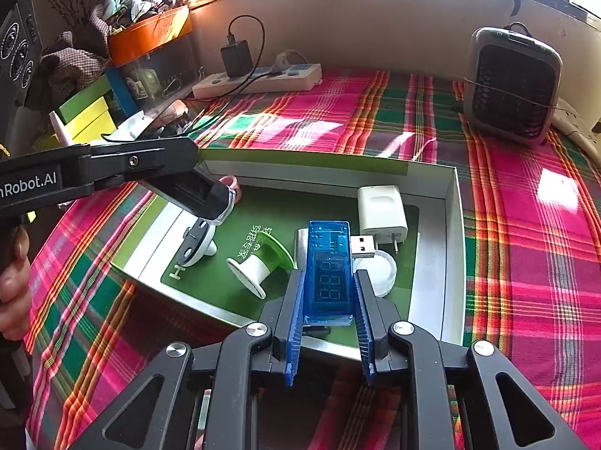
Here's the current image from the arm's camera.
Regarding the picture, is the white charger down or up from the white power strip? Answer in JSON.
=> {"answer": "down"}
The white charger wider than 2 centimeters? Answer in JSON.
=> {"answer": true}
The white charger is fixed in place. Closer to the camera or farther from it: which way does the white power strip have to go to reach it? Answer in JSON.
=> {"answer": "closer"}
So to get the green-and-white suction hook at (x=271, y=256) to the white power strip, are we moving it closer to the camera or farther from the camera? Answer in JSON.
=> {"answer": "farther"}
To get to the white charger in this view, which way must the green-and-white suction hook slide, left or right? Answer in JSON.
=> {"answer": "right"}
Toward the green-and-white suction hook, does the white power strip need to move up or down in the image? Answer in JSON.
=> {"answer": "down"}
